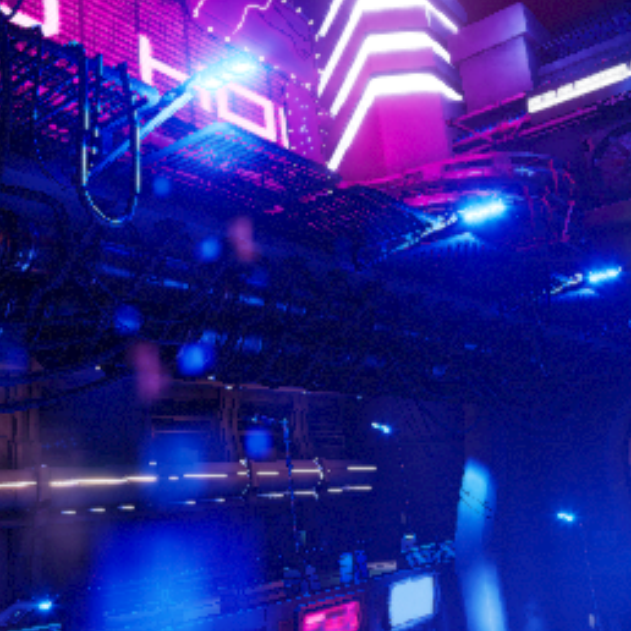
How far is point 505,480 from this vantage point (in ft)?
108

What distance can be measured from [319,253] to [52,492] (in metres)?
12.8

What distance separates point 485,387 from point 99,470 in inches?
495

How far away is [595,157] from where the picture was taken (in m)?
39.2

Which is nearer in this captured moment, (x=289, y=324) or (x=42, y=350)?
(x=42, y=350)

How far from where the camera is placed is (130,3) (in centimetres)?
2960

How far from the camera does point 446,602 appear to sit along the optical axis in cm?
3094

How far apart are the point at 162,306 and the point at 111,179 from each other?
3.85 metres

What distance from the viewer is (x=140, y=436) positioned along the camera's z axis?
27771 millimetres

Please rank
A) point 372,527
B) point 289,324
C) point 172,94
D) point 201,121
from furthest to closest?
point 372,527 → point 201,121 → point 289,324 → point 172,94

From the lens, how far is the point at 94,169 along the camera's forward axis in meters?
10.4

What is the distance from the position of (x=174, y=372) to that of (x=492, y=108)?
96.4 ft

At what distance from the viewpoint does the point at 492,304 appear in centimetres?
2277

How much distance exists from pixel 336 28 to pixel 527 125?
1188cm

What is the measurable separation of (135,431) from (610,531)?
20340 mm

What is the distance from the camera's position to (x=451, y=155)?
41497 mm

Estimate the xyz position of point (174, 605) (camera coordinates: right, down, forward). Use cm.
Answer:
(-367, 733, 1973)

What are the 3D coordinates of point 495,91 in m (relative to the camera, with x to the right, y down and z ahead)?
(8.93, -11.62, 41.88)

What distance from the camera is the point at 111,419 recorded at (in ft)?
89.2

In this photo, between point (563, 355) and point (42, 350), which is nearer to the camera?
point (42, 350)

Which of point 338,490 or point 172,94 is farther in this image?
point 338,490

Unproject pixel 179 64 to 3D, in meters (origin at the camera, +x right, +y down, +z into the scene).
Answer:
(-5.70, -10.32, 31.37)

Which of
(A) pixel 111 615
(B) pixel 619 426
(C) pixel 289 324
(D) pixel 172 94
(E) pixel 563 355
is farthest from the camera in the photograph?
(B) pixel 619 426
